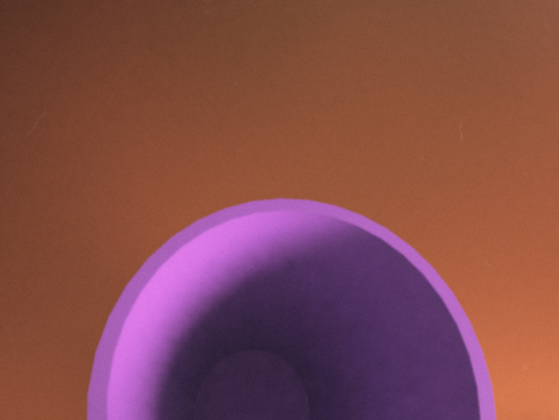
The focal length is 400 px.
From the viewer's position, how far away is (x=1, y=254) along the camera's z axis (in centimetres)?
17.3

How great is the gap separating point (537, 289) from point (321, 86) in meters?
0.17

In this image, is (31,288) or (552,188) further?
(552,188)

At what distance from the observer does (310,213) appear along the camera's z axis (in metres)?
0.09

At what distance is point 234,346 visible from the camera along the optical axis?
0.16 meters

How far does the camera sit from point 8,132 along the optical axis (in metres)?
0.20

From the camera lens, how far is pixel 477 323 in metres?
0.19

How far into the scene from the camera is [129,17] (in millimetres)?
261

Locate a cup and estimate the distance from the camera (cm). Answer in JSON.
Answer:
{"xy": [288, 326], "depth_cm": 14.1}

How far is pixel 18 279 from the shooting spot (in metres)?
0.17

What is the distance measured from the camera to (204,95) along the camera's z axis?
237mm

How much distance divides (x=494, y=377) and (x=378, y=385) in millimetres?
102

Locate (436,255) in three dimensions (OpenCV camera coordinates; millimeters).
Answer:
(80, 23, 206)

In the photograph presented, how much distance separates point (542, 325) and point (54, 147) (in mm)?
258

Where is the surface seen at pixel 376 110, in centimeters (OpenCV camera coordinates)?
(6.1, -6.2, 25.2)

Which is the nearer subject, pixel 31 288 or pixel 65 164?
pixel 31 288

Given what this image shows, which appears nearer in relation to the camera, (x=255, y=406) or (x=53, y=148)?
(x=255, y=406)

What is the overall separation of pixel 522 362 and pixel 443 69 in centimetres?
19.5
